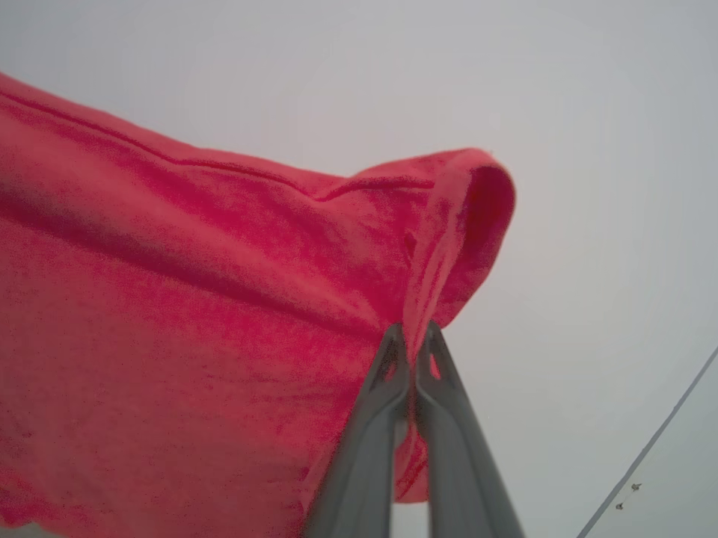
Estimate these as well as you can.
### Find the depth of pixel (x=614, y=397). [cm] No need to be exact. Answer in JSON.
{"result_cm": 28}

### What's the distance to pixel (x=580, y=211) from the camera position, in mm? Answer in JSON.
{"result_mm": 244}

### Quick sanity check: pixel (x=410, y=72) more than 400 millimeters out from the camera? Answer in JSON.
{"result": false}

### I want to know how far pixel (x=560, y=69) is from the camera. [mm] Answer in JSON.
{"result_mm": 231}

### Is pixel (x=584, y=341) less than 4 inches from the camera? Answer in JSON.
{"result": false}

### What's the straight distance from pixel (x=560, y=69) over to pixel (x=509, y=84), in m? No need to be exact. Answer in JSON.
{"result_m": 0.04}

